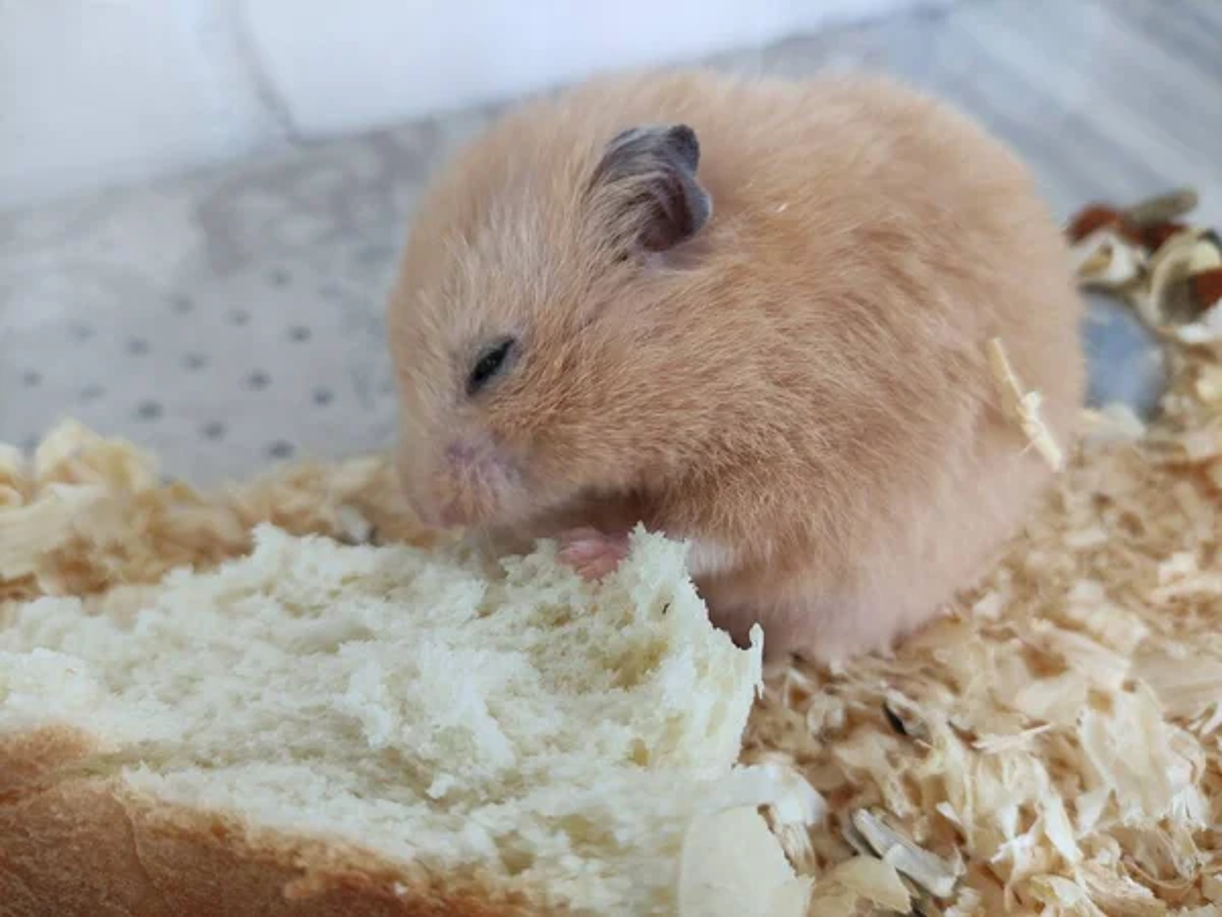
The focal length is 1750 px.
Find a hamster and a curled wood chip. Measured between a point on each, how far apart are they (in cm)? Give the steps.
Hamster: at (736, 345), depth ~ 20.5 cm
Curled wood chip: at (1025, 406), depth ~ 21.4 cm
Gap across the image ~ 3.6 cm
Depth gap = 21.4 - 20.5 = 0.9 cm
Straight-line distance = sqrt(gap across the image**2 + depth gap**2) = sqrt(3.6**2 + 0.9**2) = 3.7 cm
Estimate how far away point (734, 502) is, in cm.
20.9
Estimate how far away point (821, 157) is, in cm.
21.2
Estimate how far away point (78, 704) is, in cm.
19.5
